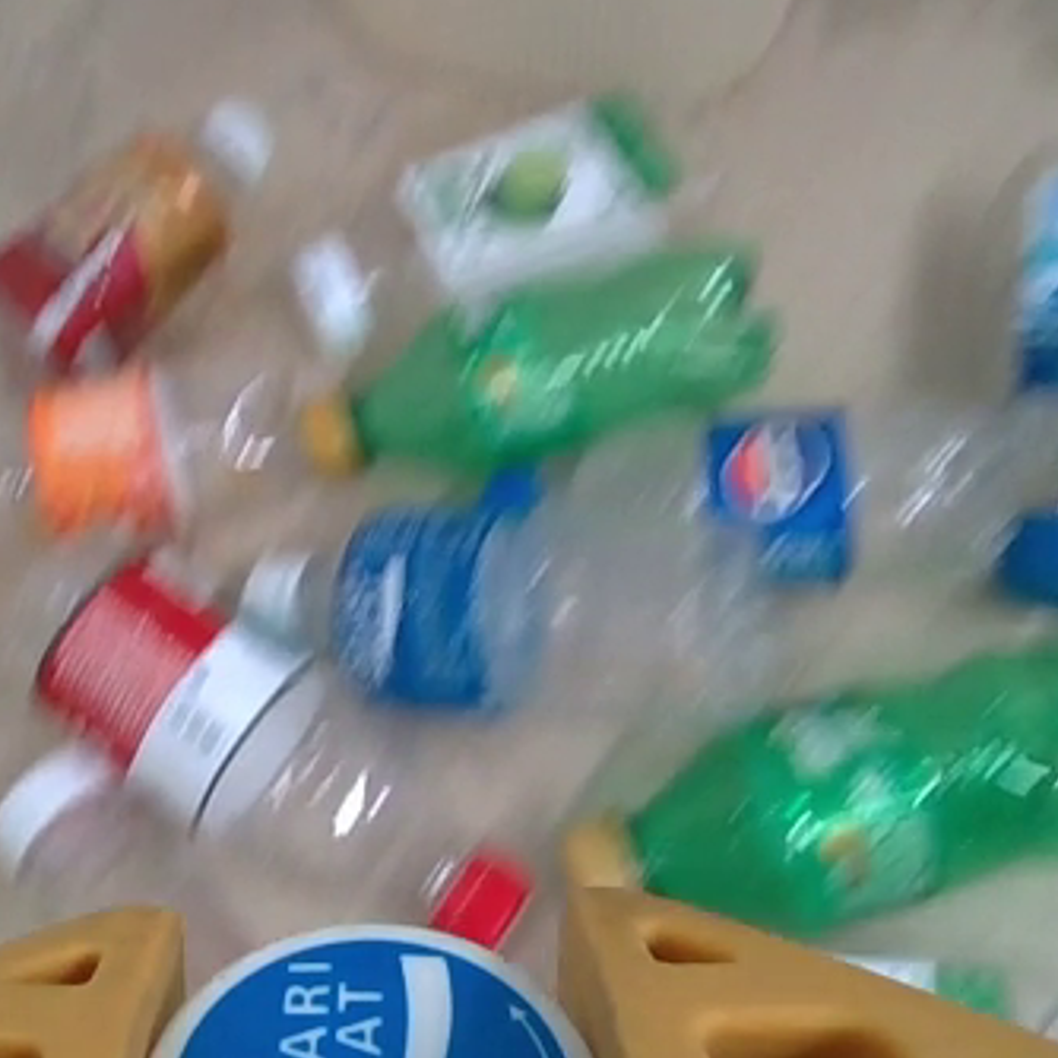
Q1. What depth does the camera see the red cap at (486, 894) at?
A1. about 34.5 cm

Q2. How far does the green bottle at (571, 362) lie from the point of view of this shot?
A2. about 40.4 cm

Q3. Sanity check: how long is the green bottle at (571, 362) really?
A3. about 15.3 cm

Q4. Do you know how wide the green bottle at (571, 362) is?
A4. about 5.4 cm

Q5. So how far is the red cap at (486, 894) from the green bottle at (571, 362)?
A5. about 16.9 cm

